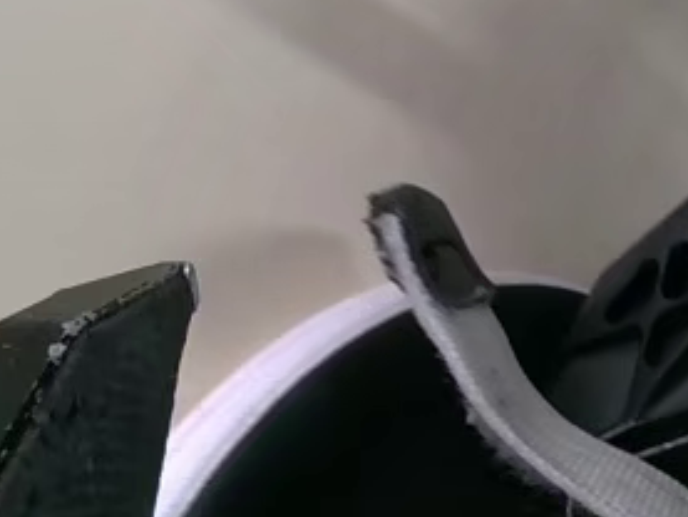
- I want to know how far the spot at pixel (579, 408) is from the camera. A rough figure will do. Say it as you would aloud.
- Thirteen centimetres.
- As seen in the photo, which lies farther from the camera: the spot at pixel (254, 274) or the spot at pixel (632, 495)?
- The spot at pixel (254, 274).
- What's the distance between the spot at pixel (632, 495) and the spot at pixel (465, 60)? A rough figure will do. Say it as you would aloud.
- Nine centimetres.
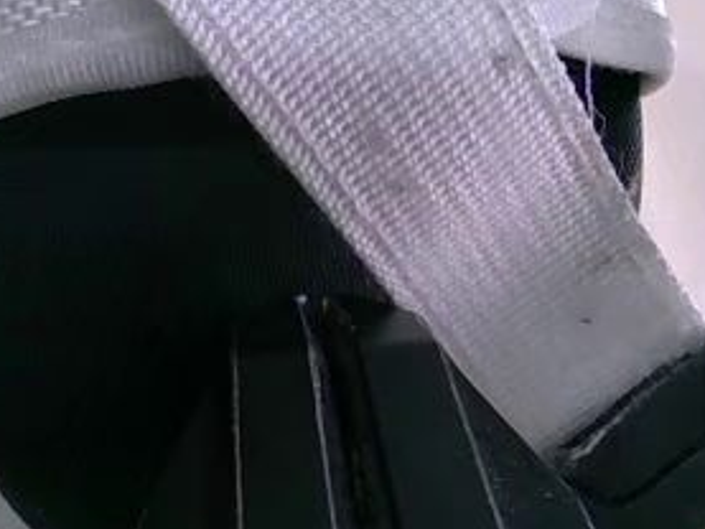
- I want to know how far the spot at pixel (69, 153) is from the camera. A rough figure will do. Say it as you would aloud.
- Nine centimetres.
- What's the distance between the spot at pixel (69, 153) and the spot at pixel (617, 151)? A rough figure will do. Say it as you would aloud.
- Five centimetres.
